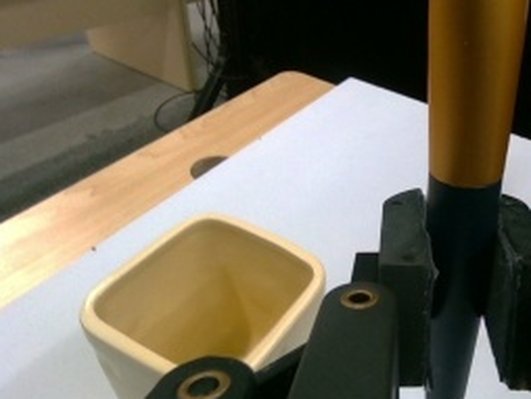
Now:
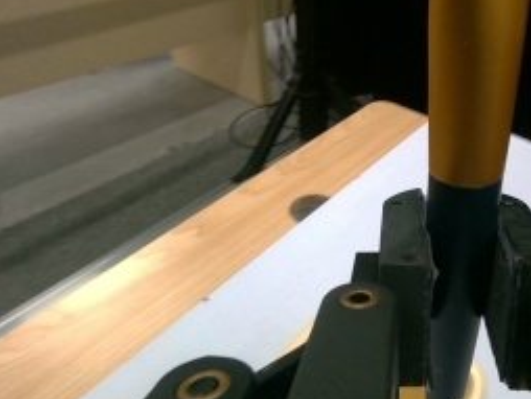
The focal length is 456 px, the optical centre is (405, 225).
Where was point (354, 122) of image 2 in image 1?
[262, 90]
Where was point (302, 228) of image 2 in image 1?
[197, 185]
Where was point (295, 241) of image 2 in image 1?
[190, 196]
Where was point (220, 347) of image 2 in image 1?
hidden
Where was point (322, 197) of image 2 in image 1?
[222, 157]
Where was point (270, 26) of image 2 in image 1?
[193, 8]
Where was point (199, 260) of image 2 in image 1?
[92, 217]
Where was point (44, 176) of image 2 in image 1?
out of view
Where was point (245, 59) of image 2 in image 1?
[168, 43]
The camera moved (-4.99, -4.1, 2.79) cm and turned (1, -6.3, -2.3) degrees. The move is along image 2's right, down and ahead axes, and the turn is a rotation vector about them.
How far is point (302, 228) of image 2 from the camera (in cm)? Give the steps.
In image 1: (197, 185)
Lens distortion: small
Corrected for the turn = (197, 185) rotated by (-1, 6.3, 2.3) degrees = (257, 188)
Disparity in x = 257 - 302 = -45 px
Pixels from centre = 257 - 405 = -148 px
Depth = (focal length * move right - pixels from centre * move ahead) / disparity = (456 * (-4.99) - (-148) * 2.79) / (-45) = (-2275.44 - (-412.92)) / (-45) = -1862.52 / (-45) = 41.4 cm
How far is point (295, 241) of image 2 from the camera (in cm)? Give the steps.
In image 1: (190, 196)
Lens distortion: small
Corrected for the turn = (190, 196) rotated by (-1, 6.3, 2.3) degrees = (250, 198)
Disparity in x = 250 - 295 = -45 px
Pixels from centre = 250 - 405 = -155 px
Depth = (focal length * move right - pixels from centre * move ahead) / disparity = (456 * (-4.99) - (-155) * 2.79) / (-45) = (-2275.44 - (-432.45)) / (-45) = -1842.99 / (-45) = 41.0 cm
